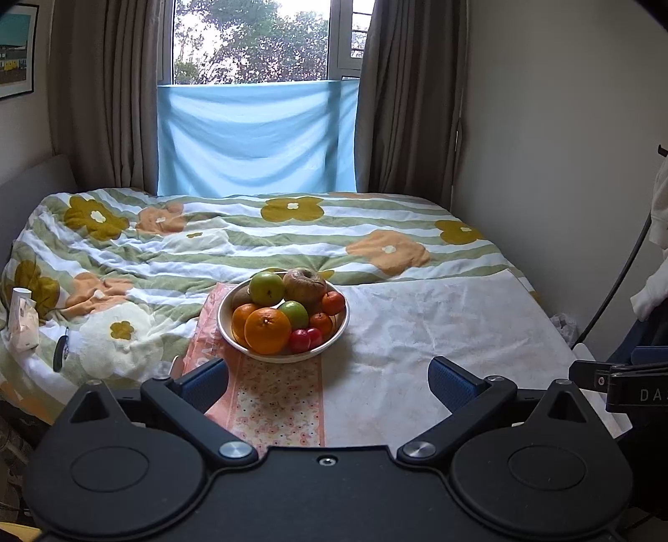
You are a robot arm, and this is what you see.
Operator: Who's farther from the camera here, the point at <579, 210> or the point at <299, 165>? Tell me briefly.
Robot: The point at <299, 165> is more distant.
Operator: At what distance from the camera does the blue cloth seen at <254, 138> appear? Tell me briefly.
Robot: Around 1.517 m.
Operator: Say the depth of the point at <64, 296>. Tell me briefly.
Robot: Close to 0.716 m.
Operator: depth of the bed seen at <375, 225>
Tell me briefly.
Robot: Maybe 1.216 m.
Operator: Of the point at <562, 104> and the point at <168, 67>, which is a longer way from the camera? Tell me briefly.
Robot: It's the point at <168, 67>.
